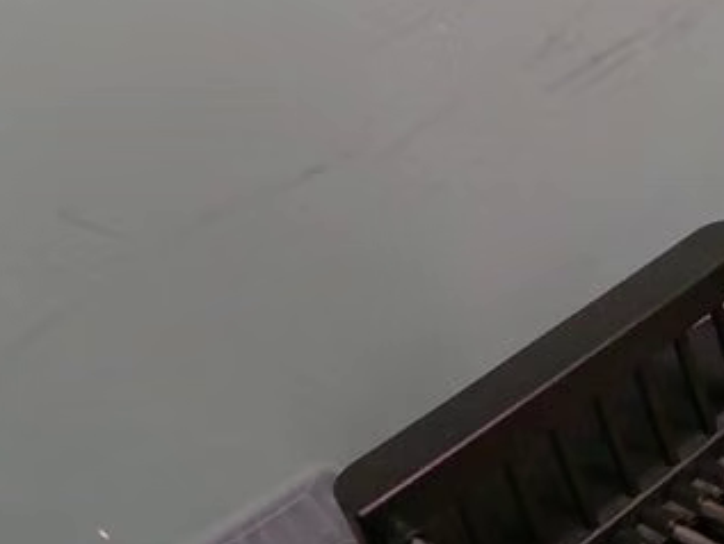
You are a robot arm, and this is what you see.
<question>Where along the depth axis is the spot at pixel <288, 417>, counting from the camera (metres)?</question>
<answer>0.437 m</answer>
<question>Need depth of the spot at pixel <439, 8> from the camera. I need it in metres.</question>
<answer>0.405 m</answer>
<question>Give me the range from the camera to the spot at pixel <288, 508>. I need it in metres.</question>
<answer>0.440 m</answer>
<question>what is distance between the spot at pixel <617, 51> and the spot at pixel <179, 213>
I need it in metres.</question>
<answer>0.237 m</answer>
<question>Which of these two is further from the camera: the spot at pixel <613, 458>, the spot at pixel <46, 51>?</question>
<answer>the spot at pixel <613, 458></answer>
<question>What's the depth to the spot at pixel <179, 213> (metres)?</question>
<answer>0.387 m</answer>
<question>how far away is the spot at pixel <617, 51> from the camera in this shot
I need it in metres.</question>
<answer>0.456 m</answer>
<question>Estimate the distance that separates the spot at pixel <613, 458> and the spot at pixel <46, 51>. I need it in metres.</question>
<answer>0.290 m</answer>
